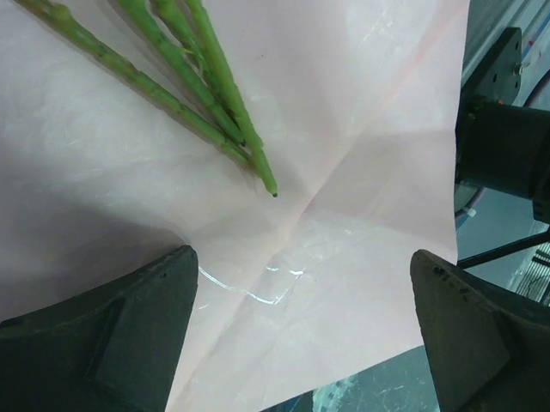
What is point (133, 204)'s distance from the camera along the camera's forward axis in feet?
0.43

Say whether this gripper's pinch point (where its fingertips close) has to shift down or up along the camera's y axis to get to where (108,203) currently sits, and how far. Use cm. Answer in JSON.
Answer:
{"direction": "up", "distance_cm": 2.0}

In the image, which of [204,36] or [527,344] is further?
[204,36]

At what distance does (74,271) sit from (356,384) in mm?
258

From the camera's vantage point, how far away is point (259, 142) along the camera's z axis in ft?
0.50

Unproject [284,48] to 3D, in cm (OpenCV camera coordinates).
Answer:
(0.4, -6.4, 15.0)

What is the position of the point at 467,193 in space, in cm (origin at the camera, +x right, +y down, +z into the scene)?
(18.4, -1.2, 34.0)

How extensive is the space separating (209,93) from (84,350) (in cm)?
9.0

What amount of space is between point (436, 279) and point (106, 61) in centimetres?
11.9

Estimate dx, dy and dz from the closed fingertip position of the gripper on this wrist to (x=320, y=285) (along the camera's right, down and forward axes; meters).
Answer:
(0.016, 0.028, 0.068)

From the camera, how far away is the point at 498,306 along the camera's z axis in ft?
0.26

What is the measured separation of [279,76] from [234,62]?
0.02m

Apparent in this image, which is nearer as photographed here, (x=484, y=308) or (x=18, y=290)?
(x=484, y=308)

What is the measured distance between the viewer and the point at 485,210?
39.3 cm

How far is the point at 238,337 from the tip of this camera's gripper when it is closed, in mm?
69

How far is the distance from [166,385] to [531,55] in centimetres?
40.4

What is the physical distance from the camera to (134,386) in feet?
0.32

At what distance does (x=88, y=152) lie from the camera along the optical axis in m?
0.12

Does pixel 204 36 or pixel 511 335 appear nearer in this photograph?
pixel 511 335

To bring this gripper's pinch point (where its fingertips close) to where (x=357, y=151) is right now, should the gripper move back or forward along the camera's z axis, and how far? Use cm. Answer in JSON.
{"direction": "forward", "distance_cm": 5.5}

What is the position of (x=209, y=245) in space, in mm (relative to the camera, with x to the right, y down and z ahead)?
(-27, 17, 159)

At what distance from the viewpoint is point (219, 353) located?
0.604 ft

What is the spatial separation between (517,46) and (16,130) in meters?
0.35

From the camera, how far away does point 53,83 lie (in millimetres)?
106

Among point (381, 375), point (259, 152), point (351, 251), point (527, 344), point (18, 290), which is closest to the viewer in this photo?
point (527, 344)

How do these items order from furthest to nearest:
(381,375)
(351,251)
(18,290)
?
(381,375), (351,251), (18,290)

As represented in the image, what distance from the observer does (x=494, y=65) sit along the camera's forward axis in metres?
0.27
